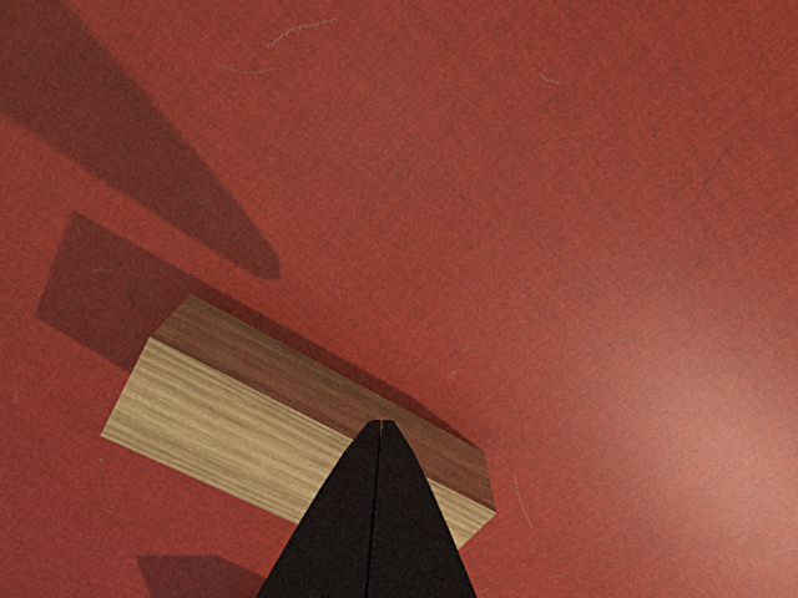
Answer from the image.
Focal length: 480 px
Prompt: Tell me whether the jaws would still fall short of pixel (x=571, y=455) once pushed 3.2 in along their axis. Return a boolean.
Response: false

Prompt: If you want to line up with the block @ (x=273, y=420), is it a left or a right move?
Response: left

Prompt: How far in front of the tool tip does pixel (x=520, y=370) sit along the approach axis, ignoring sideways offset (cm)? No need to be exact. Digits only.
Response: 4

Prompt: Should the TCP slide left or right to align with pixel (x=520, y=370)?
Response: right

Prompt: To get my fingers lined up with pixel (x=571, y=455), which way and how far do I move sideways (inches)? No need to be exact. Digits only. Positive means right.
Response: +3

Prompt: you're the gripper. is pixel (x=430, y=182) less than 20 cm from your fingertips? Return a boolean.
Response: true

